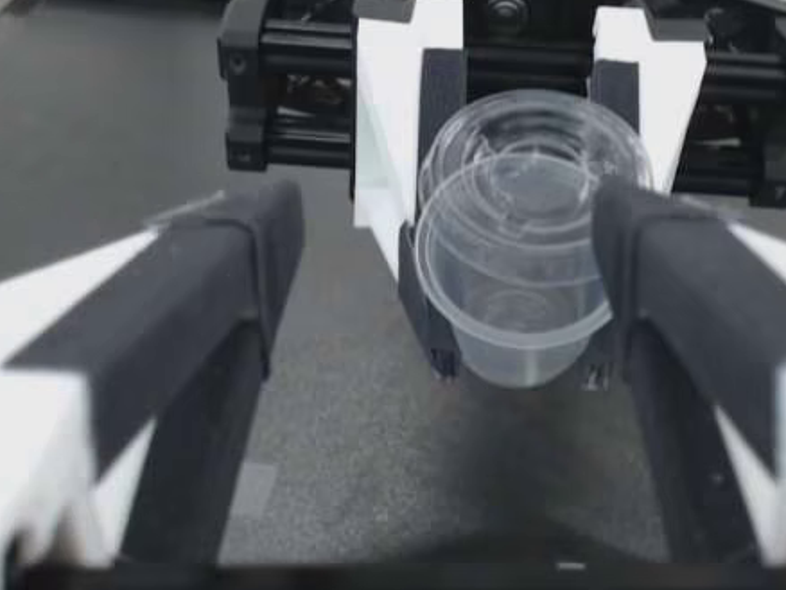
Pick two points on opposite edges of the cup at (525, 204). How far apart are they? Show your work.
Physical span ≈ 6.0 cm
Edge pixels: (477, 374), (558, 93)
Span in the image = sqrt((558 - 477)^2 + (374 - 93)^2) = 292 px
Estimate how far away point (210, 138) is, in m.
0.544
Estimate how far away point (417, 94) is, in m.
0.262
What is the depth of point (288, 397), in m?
0.409
